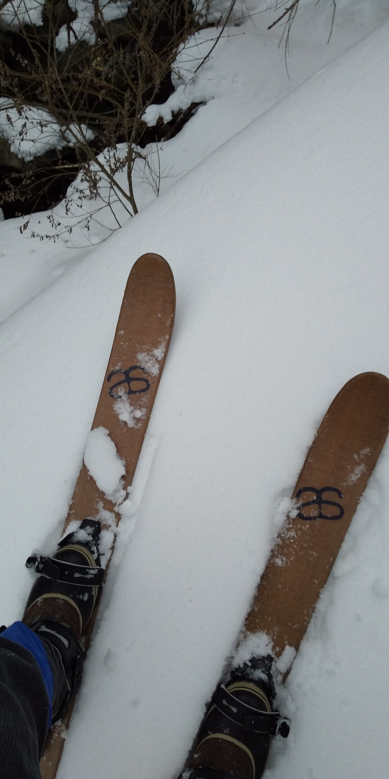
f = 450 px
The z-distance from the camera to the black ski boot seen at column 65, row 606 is 65.2cm.
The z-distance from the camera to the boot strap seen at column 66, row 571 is 65.6cm.
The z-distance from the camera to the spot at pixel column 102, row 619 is 67.8cm.
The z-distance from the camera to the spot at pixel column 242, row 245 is 77.4cm.
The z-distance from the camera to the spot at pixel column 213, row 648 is 65.1cm.
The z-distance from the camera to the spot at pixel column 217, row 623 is 65.6cm.
